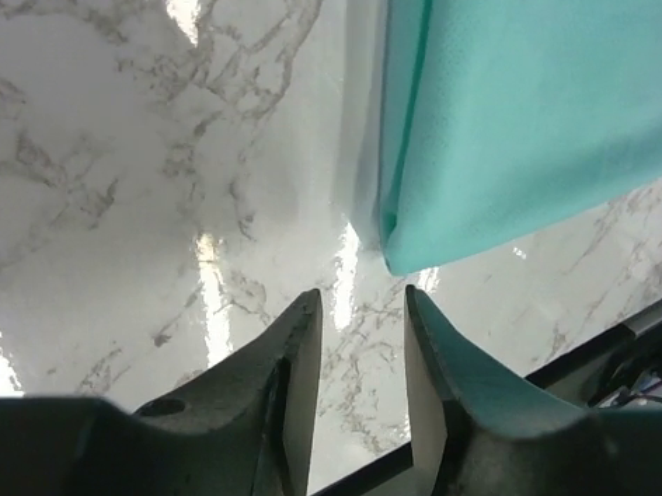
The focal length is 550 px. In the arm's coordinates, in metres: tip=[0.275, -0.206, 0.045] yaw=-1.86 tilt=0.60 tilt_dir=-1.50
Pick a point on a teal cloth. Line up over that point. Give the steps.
Teal cloth: at (579, 39)
Going straight down, the gripper lands at: (299, 231)
Offset right in the picture ≈ 0.104 m
Offset up in the picture ≈ 0.042 m
Picture right, in the arm's axes = (cos(yaw), sin(yaw)) = (cos(-1.86), sin(-1.86)) = (-0.285, -0.958)
Picture up, in the arm's axes = (-sin(yaw), cos(yaw)) = (0.958, -0.285)
Move = offset right × picture right + offset up × picture up = 0.104 × (-0.285, -0.958) + 0.042 × (0.958, -0.285) = (0.011, -0.112) m
Target = tip + move = (0.275, -0.206) + (0.011, -0.112) = (0.286, -0.318) m
Distance to move = √(0.011² + (-0.112)²) = 0.113 m
Lined up before moving (within 0.02 m)? 0.113 ≥ 0.02, so no
